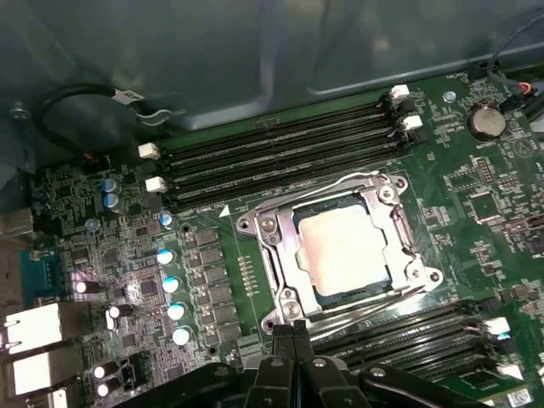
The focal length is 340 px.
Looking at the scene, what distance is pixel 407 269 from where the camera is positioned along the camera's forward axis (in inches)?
7.12

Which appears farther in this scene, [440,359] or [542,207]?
[542,207]

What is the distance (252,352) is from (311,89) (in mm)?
149

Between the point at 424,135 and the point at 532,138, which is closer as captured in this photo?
the point at 424,135

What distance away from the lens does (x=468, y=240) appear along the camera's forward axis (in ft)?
0.630

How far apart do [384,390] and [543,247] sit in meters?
0.157

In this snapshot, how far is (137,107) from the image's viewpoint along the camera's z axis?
0.559ft

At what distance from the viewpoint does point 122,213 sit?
0.189m

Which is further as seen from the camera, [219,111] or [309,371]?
[219,111]

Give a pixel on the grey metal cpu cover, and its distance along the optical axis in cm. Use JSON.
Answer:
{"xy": [384, 198], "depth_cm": 18.9}

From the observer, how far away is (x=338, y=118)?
0.668 feet

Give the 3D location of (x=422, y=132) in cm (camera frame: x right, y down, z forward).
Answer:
(8.5, -4.2, 18.8)

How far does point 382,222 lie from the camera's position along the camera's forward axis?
18.6cm

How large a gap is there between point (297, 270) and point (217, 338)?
5.4 cm

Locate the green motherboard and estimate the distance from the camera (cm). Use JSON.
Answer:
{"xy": [213, 256], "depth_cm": 17.8}

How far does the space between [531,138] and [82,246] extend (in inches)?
10.87

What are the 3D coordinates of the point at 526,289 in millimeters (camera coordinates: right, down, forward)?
(141, 45, 184)

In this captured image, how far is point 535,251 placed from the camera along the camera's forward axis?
192 millimetres

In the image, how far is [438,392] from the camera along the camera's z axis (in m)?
0.094
